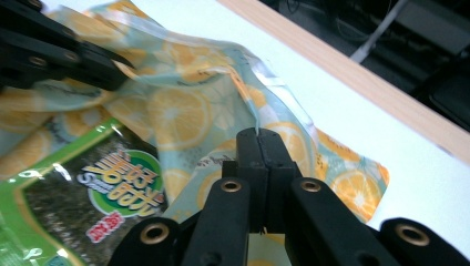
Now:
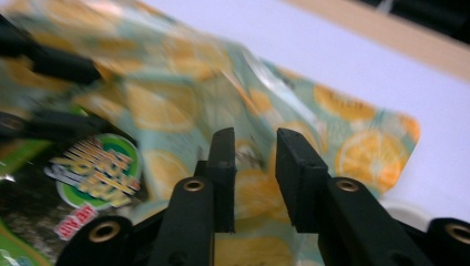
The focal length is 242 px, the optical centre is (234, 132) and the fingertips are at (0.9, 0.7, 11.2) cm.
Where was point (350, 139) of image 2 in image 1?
[343, 173]
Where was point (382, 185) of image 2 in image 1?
[365, 217]
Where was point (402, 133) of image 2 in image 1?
[379, 177]
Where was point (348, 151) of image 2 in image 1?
[341, 183]
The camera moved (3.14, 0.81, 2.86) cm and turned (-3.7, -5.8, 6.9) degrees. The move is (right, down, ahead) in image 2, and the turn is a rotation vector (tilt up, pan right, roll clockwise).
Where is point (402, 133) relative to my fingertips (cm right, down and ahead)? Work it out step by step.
Same point in image 1: (379, 177)
Lens distortion: small
With the camera's turn undone = (379, 177) rotated by (3.7, 5.8, -6.9) degrees = (417, 143)
Disparity in x = 417 − 402 = 15 px
Pixels from centre = 417 − 234 = 183 px
Depth = (focal length × move right − pixels from centre × move ahead) / disparity = (242 × 3.14 − 183 × 2.86) / 15 = (759.88 − 523.38) / 15 = 236.5 / 15 = 15.8 cm
Right of the camera = (x − centre x) × depth / focal length = (402 − 234) × 15.8 / 242 = 11.0 cm
Down from the camera = (y − centre y) × depth / focal length = (133 − 132) × 15.8 / 242 = 0.1 cm
Offset = (right, down, depth) − fingertips = (11.0, 0.1, 15.8) − (0.9, 0.7, 11.2) = (10.1, -0.6, 4.6) cm
Between the fingers? no
